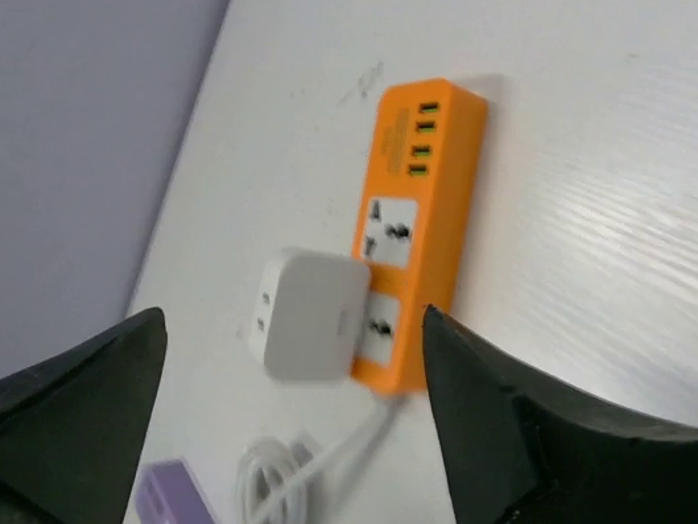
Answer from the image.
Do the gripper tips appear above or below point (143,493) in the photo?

Above

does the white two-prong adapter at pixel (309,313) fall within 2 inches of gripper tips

No

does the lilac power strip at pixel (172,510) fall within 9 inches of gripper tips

No

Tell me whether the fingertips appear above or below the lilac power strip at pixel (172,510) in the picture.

Above

